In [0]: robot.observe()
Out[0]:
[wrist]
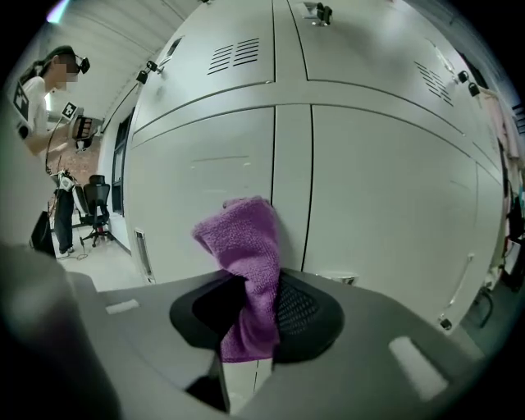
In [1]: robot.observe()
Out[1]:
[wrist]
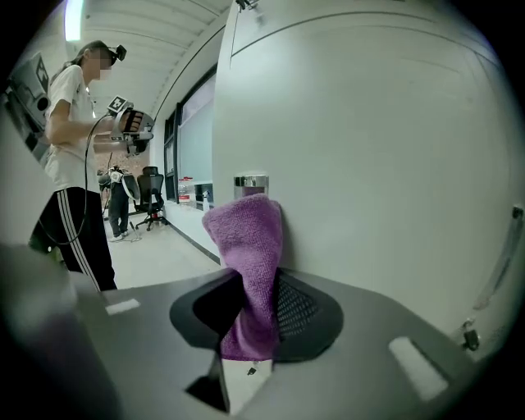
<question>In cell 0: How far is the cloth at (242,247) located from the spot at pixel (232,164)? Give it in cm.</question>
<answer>About 7.2 cm.</answer>
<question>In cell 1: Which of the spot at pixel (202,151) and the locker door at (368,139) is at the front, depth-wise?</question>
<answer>The locker door at (368,139).</answer>
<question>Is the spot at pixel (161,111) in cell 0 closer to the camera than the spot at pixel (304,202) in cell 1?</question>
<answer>No.</answer>
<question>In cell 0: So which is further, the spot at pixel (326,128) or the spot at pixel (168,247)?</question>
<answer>The spot at pixel (168,247).</answer>
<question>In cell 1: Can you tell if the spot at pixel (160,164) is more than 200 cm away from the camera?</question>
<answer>Yes.</answer>
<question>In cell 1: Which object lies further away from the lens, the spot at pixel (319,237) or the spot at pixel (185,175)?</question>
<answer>The spot at pixel (185,175).</answer>
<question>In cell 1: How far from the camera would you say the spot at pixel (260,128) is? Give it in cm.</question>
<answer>About 10.6 cm.</answer>
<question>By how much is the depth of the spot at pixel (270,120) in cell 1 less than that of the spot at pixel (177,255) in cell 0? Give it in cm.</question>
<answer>4.3 cm.</answer>
